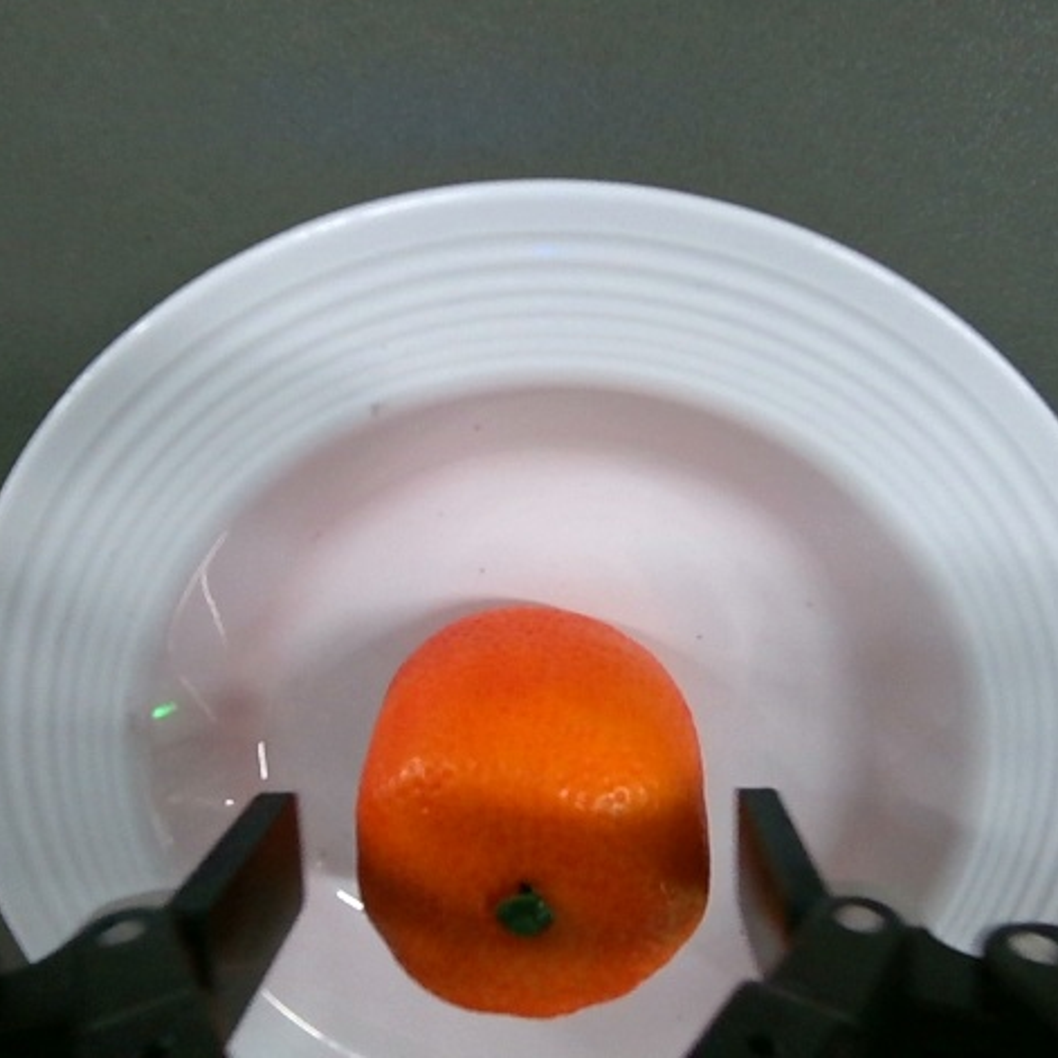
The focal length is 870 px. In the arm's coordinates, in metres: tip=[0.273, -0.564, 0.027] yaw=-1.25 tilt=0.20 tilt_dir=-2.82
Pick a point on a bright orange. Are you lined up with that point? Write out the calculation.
Bright orange: pixel (531, 843)
Going straight down, the gripper lands at: (520, 857)
Offset right in the picture ≈ 0.004 m
Offset up in the picture ≈ 0.023 m
Picture right, in the arm's axes = (cos(yaw), sin(yaw)) = (cos(-1.25), sin(-1.25)) = (0.315, -0.949)
Picture up, in the arm's axes = (-sin(yaw), cos(yaw)) = (0.949, 0.315)
Move = offset right × picture right + offset up × picture up = 0.004 × (0.315, -0.949) + 0.023 × (0.949, 0.315) = (0.023, 0.003) m
Goal = tip + move = (0.273, -0.564) + (0.023, 0.003) = (0.296, -0.561) m
Length of the move = √(0.023² + 0.003²) = 0.023 m
Lined up (within 0.02 m)? 0.023 ≥ 0.02, so no
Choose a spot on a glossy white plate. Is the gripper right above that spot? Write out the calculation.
Glossy white plate: pixel (973, 542)
Going straight down, the gripper lands at: (520, 857)
Offset right in the picture ≈ 0.081 m
Offset up in the picture ≈ 0.060 m
Picture right, in the arm's axes = (cos(yaw), sin(yaw)) = (cos(-1.25), sin(-1.25)) = (0.315, -0.949)
Picture up, in the arm's axes = (-sin(yaw), cos(yaw)) = (0.949, 0.315)
Move = offset right × picture right + offset up × picture up = 0.081 × (0.315, -0.949) + 0.060 × (0.949, 0.315) = (0.082, -0.058) m
Goal = tip + move = (0.273, -0.564) + (0.082, -0.058) = (0.355, -0.622) m
Length of the move = √(0.082² + (-0.058)²) = 0.100 m
Lined up (within 0.02 m)? 0.100 ≥ 0.02, so no
